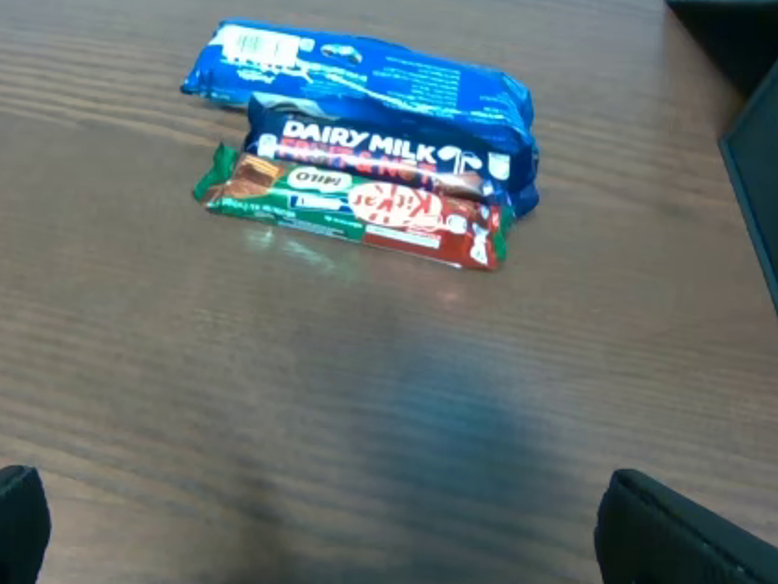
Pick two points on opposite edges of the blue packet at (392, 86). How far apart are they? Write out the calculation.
Actual span ≈ 16.8 cm
Endpoints: (200, 54), (533, 111)
Span in the image = √((533 − 200)² + (111 − 54)²) = 338 px
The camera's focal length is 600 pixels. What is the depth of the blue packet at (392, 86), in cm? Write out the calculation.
Depth = focal length × actual span ÷ span in the image = 600 × 16.8 ÷ 338 = 29.8 cm
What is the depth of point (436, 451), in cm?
21.7
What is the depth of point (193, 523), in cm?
19.8
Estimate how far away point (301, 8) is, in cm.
39.6
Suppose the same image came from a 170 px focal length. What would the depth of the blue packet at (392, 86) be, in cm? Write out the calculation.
Depth = focal length × actual span ÷ span in the image = 170 × 16.8 ÷ 338 = 8.4 cm
